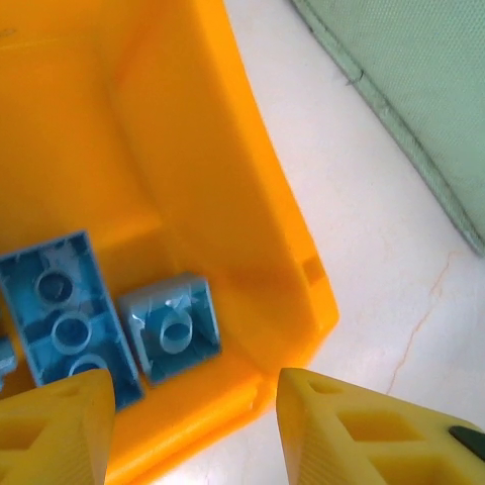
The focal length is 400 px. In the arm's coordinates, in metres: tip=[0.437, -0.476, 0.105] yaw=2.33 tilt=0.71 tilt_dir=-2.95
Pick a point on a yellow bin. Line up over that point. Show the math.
Yellow bin: pixel (168, 131)
Where the gripper would land: (136, 361)
Offset right in the image ≈ 0.006 m
Offset up in the image ≈ 0.078 m
Image right, in the arm's axes = (cos(yaw), sin(yaw)) = (cos(2.33), sin(2.33)) = (-0.688, 0.725)
Image up, in the arm's axes = (-sin(yaw), cos(yaw)) = (-0.725, -0.688)
Move = offset right * image right + offset up * image up = 0.006 * (-0.688, 0.725) + 0.078 * (-0.725, -0.688) = (-0.061, -0.049) m
New position = tip + move = (0.437, -0.476) + (-0.061, -0.049) = (0.376, -0.525) m
Distance to move = sqrt((-0.061)^2 + (-0.049)^2) = 0.078 m
Lined up before moving (within 0.02 m)? 0.078 >= 0.02, so no
